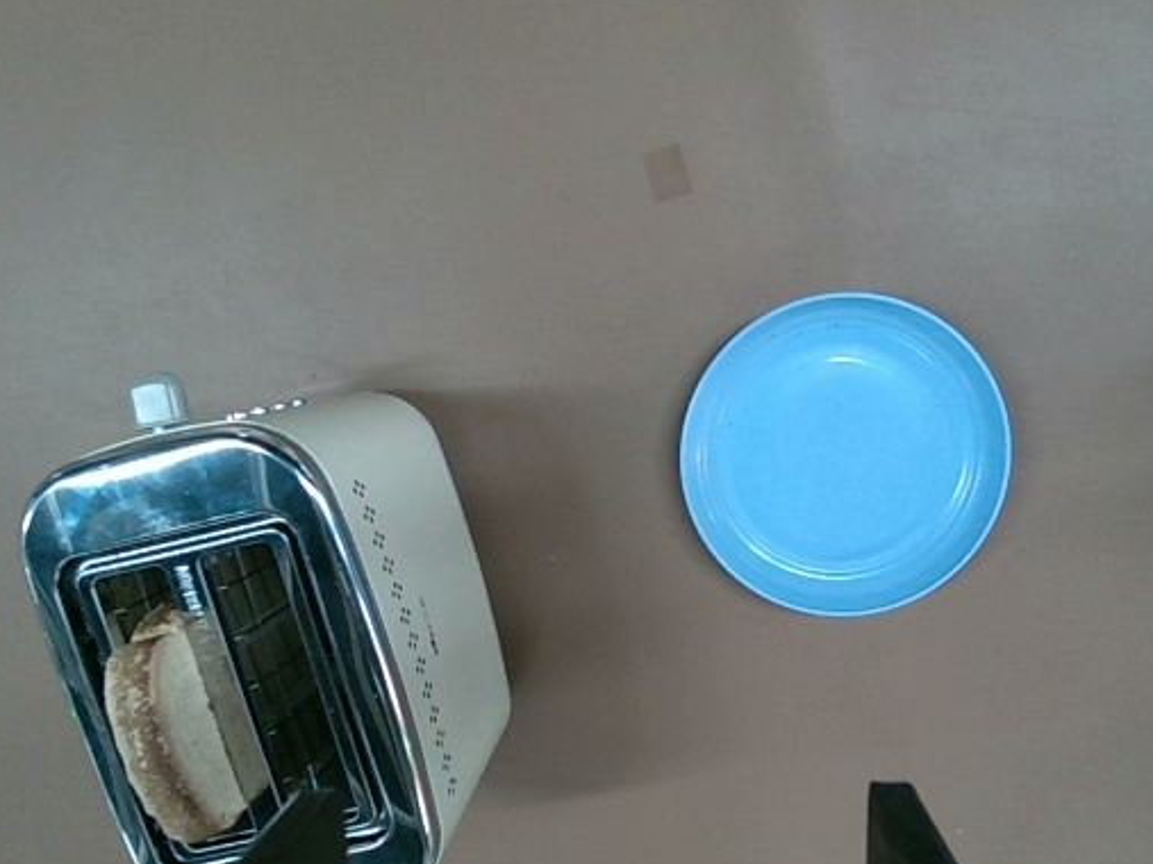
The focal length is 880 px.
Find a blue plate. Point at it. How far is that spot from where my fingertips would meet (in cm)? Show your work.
Where the fingertips would meet: pixel (613, 804), depth ≈ 16.4 cm
Blue plate: pixel (847, 451), depth ≈ 54.9 cm
Forward = object depth - fingertip depth = 54.9 - 16.4 = 38.5 cm
Right of the fingertips ≈ 12.1 cm
Down from the fingertips ≈ -7.5 cm
Distance = √(forward² + right² + down²) = √(38.5² + 12.1² + (-7.5)²) = 41.0 cm
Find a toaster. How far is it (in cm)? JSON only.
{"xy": [276, 633], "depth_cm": 42.8}
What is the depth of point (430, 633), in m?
0.457
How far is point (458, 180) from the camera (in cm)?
53.8
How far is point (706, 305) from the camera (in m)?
0.545
